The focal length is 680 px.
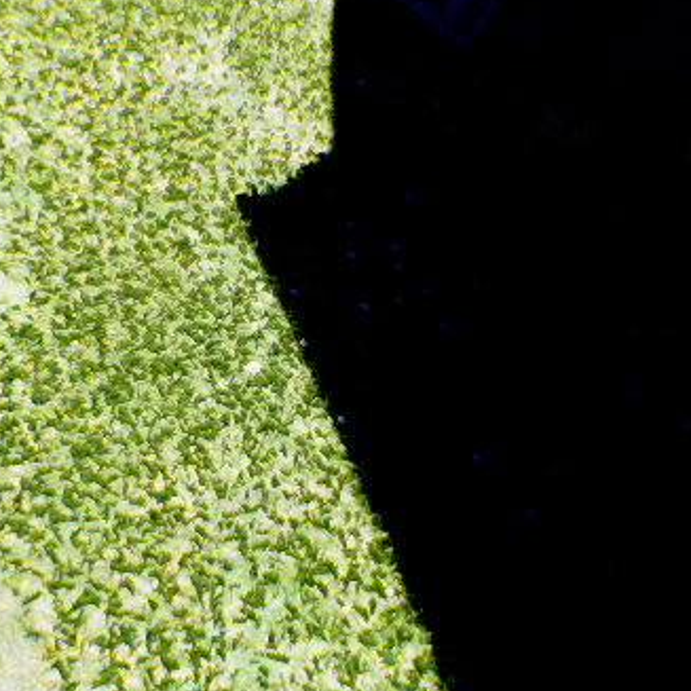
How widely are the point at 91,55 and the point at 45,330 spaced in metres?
4.38

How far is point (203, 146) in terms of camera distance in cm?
697

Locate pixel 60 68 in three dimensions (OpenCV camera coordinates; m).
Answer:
(-3.17, -3.06, 7.11)

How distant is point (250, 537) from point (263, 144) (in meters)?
4.69

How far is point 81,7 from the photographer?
316 inches

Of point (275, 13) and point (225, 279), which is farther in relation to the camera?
point (275, 13)

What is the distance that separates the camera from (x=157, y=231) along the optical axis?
5.76 metres

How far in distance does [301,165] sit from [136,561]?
4.76 metres

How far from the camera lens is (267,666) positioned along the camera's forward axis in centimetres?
368

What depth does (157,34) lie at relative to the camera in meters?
8.23

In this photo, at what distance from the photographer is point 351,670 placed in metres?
3.87

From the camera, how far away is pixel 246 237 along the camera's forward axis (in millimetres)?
6246

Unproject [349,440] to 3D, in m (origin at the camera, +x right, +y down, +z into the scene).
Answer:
(0.00, 0.71, 5.08)

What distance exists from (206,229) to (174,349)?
4.93ft

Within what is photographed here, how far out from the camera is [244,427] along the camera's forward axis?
4.71 metres

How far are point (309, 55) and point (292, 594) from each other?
24.4 feet

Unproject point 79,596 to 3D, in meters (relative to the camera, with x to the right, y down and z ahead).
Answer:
(-1.44, 1.34, 3.49)

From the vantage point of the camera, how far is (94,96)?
695 centimetres

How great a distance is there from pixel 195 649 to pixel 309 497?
1255 mm
